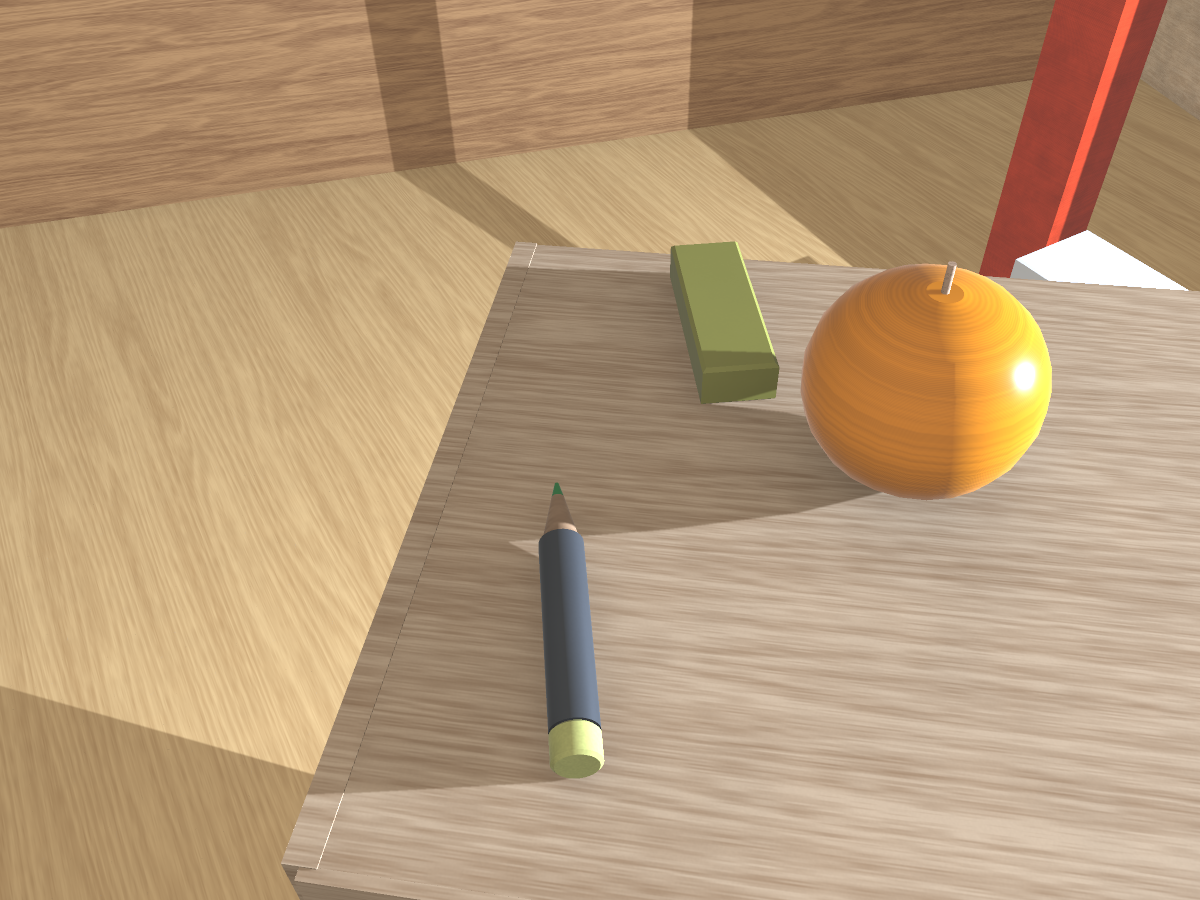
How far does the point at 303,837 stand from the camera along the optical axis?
27.0cm

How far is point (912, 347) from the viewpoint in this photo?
30.5cm

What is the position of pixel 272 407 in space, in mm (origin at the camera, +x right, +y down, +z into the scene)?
(-807, -105, 2583)

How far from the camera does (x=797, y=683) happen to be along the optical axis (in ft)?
0.987

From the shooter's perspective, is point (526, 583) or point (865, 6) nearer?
point (526, 583)

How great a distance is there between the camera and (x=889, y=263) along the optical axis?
296.9cm

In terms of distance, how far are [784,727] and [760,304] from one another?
0.196 metres

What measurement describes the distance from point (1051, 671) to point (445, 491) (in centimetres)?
19.7

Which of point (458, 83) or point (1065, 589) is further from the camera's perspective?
point (458, 83)

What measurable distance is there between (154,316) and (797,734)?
9.516 feet

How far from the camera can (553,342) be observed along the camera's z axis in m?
0.415

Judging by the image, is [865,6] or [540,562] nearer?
[540,562]

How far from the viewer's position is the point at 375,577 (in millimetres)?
2194

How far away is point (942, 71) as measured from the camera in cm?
364.7

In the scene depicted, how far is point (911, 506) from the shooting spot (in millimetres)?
349

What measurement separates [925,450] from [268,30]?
3124 mm

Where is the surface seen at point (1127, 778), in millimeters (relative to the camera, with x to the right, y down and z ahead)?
(140, 87, 278)
